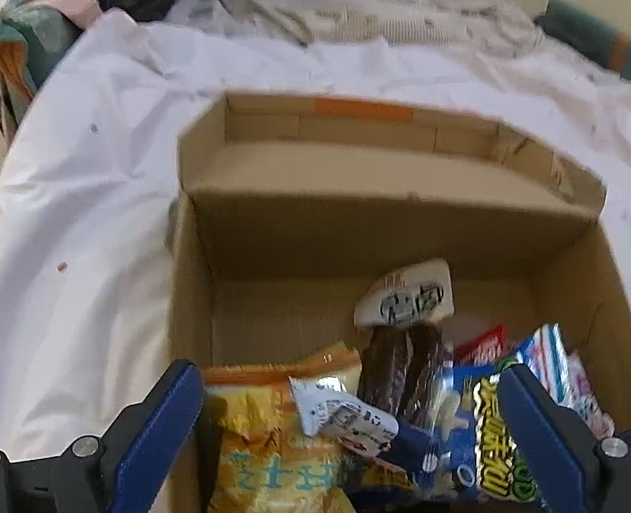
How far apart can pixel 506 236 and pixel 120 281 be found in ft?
1.010

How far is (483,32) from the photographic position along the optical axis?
80.1cm

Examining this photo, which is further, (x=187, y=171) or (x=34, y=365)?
(x=34, y=365)

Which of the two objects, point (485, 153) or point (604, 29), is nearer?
point (485, 153)

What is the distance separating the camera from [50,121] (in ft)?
1.094

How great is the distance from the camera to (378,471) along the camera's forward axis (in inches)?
7.23

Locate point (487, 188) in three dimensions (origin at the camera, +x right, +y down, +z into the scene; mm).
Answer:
(117, -47, 244)

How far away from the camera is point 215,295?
27.3cm

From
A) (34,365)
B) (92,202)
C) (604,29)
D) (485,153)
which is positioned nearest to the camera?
(34,365)

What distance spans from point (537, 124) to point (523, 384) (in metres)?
0.593

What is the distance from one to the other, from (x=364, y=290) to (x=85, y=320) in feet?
0.745

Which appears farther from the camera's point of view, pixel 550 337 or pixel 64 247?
pixel 64 247

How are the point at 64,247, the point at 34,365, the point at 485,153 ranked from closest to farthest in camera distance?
the point at 34,365 < the point at 64,247 < the point at 485,153

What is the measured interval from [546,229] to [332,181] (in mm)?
155

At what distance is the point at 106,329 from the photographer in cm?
27.5

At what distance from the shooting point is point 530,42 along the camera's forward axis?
81.9cm

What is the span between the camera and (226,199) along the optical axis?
7.89 inches

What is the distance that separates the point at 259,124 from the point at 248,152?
7.1cm

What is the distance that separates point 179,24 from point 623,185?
898 millimetres

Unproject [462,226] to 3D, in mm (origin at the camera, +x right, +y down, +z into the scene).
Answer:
(93, -19, 234)

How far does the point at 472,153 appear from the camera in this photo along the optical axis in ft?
1.244

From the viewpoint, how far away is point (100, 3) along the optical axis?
1.468ft

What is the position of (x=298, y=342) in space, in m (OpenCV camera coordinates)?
(-0.012, 0.060, 0.265)
